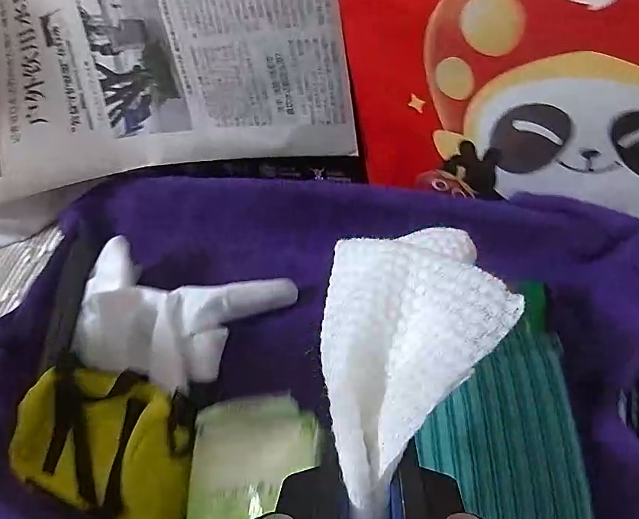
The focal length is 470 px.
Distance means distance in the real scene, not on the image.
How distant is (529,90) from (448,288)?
12.2 cm

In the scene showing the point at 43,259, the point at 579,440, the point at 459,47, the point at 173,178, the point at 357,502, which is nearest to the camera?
the point at 357,502

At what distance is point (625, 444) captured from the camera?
0.14 m

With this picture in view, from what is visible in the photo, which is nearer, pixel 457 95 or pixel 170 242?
pixel 457 95

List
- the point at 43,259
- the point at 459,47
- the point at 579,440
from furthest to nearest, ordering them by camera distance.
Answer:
the point at 43,259 > the point at 459,47 > the point at 579,440

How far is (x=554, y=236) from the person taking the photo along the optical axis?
20.5cm

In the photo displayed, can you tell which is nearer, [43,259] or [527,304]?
[527,304]

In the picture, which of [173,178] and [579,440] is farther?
[173,178]

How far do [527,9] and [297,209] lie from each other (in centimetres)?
15.4

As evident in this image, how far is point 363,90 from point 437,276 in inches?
5.46

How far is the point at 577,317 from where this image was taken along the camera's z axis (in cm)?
19.3

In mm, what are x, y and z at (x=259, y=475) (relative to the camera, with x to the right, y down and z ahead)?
(-24, 80, 163)

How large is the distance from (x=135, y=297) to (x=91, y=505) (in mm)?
104

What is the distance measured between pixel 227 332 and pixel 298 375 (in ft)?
0.14

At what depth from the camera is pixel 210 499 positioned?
161mm

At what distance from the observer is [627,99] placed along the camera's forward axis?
0.16 meters

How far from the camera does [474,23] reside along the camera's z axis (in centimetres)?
16.6

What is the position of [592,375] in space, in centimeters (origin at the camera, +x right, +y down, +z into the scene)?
(11.1, 4.6, 16.4)

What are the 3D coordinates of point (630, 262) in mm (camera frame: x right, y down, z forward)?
(138, -2, 177)

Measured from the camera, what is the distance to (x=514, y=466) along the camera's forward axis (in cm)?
14.6

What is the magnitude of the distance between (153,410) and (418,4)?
7.82 inches

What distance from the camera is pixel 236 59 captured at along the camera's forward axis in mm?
219

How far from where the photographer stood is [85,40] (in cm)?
23.2
